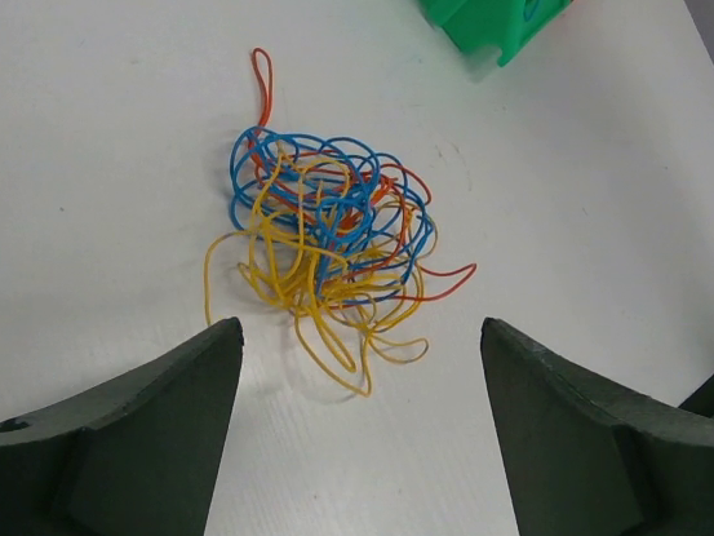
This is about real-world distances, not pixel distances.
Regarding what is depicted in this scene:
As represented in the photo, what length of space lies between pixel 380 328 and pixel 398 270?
0.034 meters

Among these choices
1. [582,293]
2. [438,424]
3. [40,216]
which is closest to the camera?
[40,216]

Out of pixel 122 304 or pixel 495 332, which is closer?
pixel 495 332

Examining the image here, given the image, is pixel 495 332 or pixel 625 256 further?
pixel 625 256

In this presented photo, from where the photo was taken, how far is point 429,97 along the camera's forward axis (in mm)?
338

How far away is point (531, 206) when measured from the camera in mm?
361

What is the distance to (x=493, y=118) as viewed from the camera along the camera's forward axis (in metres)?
0.367

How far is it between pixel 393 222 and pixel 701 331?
0.331 meters

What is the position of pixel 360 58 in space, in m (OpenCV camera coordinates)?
(0.003, -0.130, 0.316)

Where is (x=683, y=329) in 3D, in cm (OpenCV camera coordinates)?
(27.6, 5.2, 41.8)

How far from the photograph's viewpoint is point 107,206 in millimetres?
217

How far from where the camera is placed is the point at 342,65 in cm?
30.7

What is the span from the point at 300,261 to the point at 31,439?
184 mm

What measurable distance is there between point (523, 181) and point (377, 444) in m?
0.218

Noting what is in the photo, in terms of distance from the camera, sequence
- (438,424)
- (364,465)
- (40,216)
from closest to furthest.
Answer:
(40,216)
(364,465)
(438,424)

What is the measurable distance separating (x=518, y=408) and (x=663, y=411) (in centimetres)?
3.7

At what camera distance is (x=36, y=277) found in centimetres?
19.6

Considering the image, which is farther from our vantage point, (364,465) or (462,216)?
(462,216)

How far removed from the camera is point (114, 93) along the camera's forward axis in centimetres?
23.2

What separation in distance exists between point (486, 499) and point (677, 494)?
0.795 feet

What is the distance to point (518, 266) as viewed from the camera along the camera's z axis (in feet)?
1.104

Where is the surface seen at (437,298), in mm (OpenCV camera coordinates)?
(47, 18, 294)

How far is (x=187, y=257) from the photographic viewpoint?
0.228 m
